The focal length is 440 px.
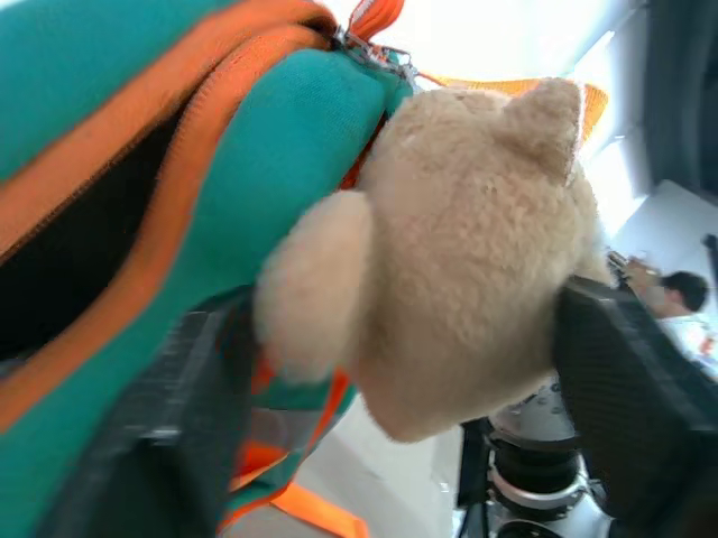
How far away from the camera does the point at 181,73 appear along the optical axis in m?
0.098

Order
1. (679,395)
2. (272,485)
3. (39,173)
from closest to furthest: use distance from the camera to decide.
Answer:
(679,395)
(39,173)
(272,485)

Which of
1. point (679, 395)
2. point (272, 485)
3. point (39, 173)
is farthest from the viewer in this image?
point (272, 485)

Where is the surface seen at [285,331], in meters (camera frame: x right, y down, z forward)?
(-0.014, 0.012, 0.086)

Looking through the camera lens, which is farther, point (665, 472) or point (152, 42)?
point (152, 42)

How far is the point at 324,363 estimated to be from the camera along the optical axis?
91mm

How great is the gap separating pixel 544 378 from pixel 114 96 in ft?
0.367

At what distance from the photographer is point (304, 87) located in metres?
0.105

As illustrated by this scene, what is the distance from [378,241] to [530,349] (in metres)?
0.040

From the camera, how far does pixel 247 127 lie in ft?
0.322

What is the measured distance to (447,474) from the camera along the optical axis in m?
0.557

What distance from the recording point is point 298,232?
0.289 ft

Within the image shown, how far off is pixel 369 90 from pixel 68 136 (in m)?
0.069

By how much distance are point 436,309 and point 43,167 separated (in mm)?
83

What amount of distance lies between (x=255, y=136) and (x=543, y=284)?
69 millimetres

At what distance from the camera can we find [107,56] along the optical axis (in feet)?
0.297

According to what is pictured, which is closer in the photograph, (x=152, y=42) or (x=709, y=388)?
(x=709, y=388)

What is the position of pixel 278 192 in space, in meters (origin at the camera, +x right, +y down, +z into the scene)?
(-0.018, -0.018, 0.100)

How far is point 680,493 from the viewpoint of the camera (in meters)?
0.062

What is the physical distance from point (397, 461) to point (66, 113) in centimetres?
50.1

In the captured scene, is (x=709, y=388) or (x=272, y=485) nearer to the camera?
(x=709, y=388)

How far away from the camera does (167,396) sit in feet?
0.201

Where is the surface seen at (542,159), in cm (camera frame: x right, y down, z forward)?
(3.8, -2.3, 9.1)
